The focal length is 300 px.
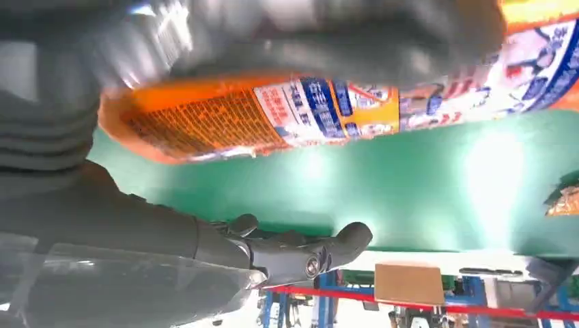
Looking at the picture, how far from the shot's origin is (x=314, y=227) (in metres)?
0.607

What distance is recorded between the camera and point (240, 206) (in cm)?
50.7

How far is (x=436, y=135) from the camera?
0.800 feet
